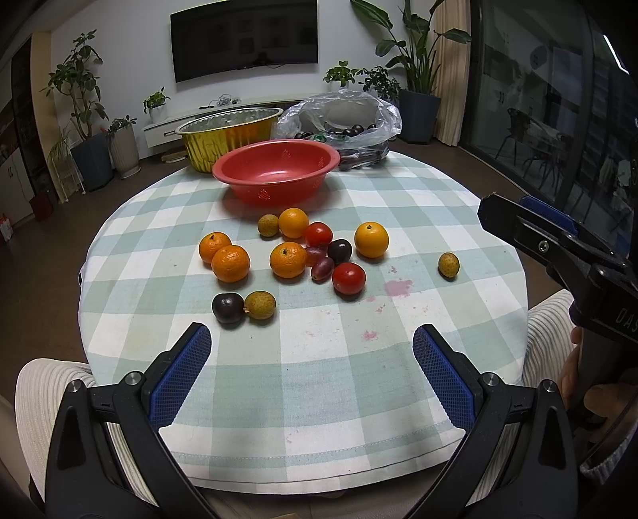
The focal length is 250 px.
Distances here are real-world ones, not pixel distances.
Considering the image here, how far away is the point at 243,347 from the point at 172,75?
2.580 metres

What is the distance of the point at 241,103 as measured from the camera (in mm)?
1860

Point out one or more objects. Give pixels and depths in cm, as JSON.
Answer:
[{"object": "gold foil bowl", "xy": [229, 138], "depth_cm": 40.7}, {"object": "green checked cloth", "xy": [319, 399], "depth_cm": 15.8}, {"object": "red bowl", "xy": [277, 172], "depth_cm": 43.8}]

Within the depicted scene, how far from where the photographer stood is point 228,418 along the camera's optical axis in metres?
0.143

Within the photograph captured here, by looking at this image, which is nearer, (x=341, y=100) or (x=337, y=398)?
(x=337, y=398)

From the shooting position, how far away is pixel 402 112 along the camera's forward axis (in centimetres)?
202.2

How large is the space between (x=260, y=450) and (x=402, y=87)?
2843 millimetres

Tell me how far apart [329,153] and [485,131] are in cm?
288.9

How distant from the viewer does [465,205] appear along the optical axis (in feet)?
1.204

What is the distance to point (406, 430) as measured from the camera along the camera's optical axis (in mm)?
133

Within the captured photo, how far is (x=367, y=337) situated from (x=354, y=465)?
10.8cm

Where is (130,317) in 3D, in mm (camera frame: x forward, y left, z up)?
(207, 194, -65)

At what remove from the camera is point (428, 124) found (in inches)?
80.04

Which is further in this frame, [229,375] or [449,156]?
[449,156]

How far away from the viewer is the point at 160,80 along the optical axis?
155.9cm

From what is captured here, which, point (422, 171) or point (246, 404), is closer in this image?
point (246, 404)

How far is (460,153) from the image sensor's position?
2.145m

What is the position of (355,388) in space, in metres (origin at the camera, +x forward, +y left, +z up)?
(0.164, -0.033, -0.099)
